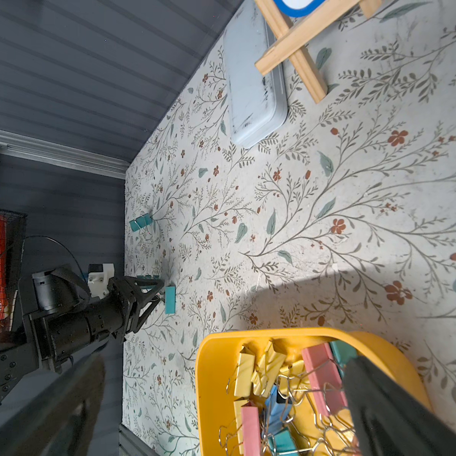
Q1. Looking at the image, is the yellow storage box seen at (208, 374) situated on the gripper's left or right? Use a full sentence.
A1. Horizontally, the yellow storage box is offset from the gripper to the left.

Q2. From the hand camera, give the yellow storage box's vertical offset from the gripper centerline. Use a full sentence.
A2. The TCP, moving up or down in the tool frame to center on the yellow storage box, needs to go 22.2 cm down.

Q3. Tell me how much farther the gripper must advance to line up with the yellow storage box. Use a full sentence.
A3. The yellow storage box lies ahead of the gripper tips, along the gripper axis, by 15.1 cm.

